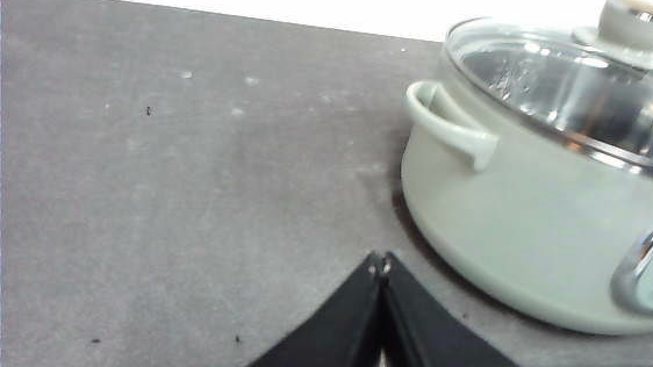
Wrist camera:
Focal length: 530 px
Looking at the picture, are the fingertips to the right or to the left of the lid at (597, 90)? left
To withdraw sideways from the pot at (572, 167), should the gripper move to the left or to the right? left
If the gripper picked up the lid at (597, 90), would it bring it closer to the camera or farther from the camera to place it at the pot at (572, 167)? closer
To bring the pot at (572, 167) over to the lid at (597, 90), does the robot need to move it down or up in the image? up
